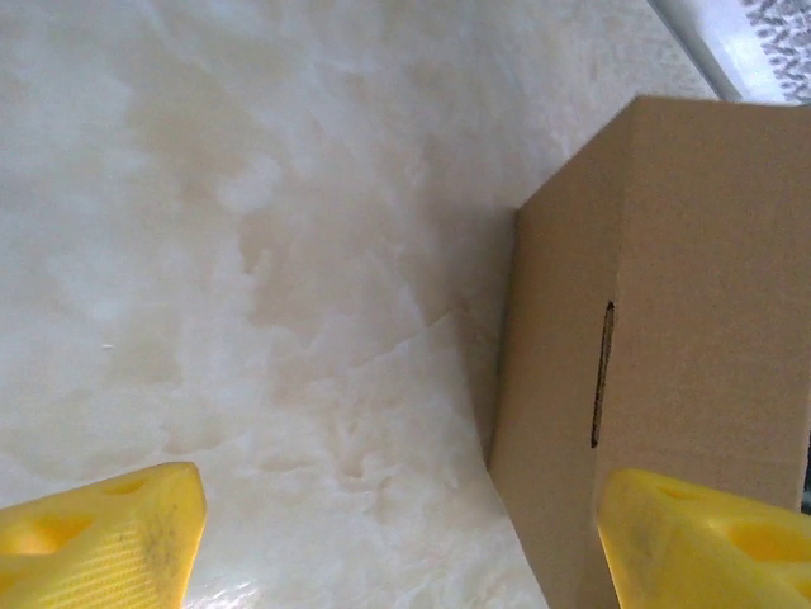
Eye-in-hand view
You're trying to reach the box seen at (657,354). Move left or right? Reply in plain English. right
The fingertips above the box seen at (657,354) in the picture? No.
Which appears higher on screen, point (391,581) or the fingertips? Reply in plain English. The fingertips are higher in the picture.
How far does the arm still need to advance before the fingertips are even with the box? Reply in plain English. 5 cm in the pointing direction.
